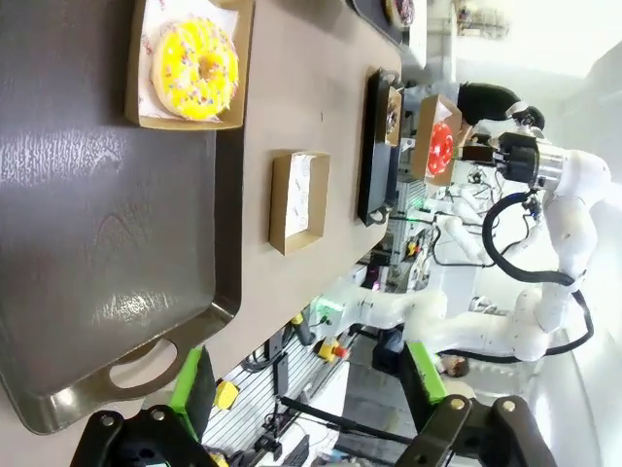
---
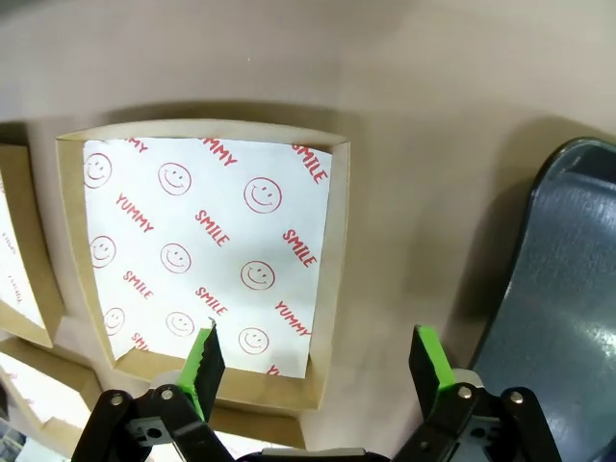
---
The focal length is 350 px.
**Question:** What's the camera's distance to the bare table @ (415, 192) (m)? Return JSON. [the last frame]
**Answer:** {"result_m": 0.150}

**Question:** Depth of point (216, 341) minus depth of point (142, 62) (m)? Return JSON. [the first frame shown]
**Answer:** {"result_m": 0.195}

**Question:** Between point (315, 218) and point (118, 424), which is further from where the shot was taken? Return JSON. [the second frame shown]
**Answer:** {"result": "point (315, 218)"}

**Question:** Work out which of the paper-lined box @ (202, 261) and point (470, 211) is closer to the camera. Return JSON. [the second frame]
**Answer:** {"result": "point (470, 211)"}

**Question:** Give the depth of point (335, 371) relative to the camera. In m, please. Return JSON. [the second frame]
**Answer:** {"result_m": 0.200}

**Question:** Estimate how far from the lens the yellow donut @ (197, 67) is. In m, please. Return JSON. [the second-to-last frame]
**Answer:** {"result_m": 0.261}

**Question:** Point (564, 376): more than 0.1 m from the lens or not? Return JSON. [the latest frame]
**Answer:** {"result": true}

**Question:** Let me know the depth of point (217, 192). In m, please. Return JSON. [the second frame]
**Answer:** {"result_m": 0.159}

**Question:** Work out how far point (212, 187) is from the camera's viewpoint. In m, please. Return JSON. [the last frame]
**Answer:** {"result_m": 0.158}

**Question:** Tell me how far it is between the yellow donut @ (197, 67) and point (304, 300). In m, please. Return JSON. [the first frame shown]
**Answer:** {"result_m": 0.475}

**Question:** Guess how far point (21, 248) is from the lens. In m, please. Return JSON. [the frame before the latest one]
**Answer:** {"result_m": 0.187}

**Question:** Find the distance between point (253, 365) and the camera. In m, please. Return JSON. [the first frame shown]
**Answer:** {"result_m": 0.806}

